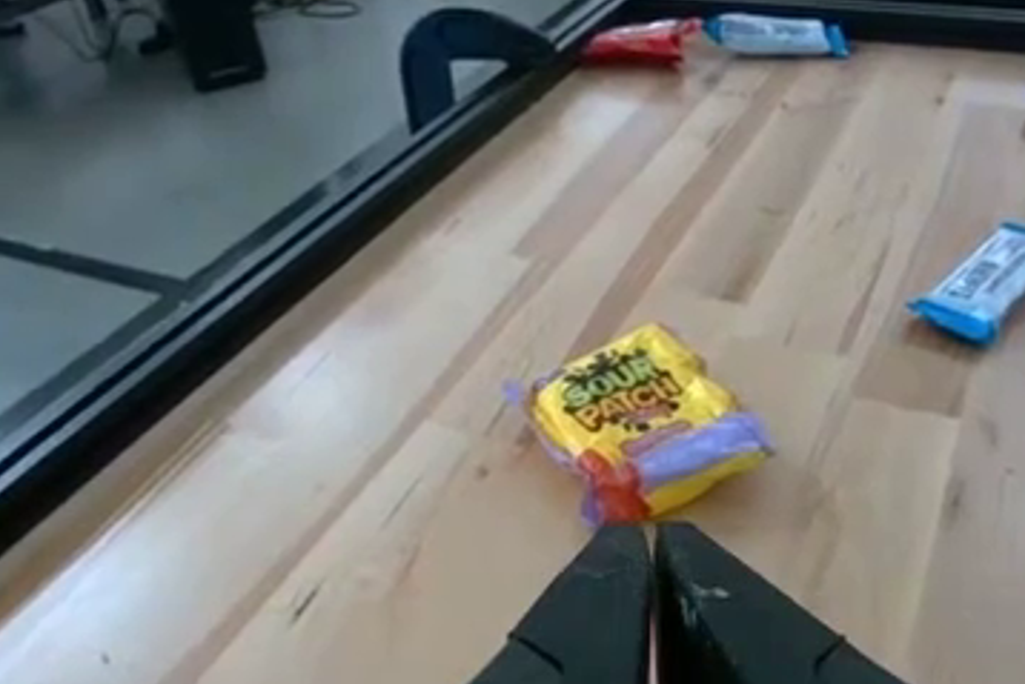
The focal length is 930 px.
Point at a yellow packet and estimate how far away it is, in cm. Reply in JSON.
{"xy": [651, 430], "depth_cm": 29.9}
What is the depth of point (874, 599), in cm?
26.5
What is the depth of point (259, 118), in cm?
293.8
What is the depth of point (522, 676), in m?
0.067
